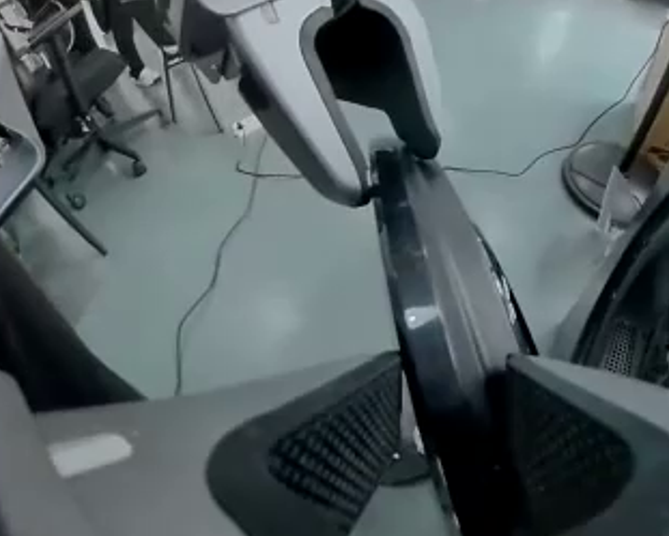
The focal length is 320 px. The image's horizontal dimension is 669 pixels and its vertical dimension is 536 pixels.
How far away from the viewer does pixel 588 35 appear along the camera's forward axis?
1.317m

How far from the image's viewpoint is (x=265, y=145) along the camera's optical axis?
4.495ft

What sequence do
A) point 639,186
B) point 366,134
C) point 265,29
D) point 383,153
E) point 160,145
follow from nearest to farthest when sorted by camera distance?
point 265,29
point 383,153
point 639,186
point 366,134
point 160,145

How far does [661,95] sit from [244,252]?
4.404 feet

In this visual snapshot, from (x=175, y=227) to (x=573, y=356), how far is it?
4.207 ft

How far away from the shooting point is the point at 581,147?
887 millimetres

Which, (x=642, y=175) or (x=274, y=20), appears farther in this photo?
(x=642, y=175)

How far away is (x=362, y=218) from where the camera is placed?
1.048 meters

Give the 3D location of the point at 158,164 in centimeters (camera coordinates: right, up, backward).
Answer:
(-82.9, 42.7, -147.3)

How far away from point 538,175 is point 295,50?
3.598 ft

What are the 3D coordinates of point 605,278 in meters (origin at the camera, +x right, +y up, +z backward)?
(0.417, -0.037, -0.399)

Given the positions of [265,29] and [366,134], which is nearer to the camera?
[265,29]

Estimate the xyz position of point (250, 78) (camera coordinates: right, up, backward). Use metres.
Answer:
(-0.040, 0.077, -0.129)

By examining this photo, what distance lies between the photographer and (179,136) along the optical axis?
5.079 ft

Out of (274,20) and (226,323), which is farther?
(226,323)

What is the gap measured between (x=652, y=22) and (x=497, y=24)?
1486mm

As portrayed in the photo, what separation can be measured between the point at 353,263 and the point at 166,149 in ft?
3.771

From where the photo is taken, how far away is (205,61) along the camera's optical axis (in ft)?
0.479

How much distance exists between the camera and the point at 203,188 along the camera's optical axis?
1.312m

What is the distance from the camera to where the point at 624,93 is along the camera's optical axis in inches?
38.91

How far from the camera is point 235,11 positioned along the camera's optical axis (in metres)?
0.107

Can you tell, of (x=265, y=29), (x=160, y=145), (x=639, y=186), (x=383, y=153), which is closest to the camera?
(x=265, y=29)

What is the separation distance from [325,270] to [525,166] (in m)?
0.774
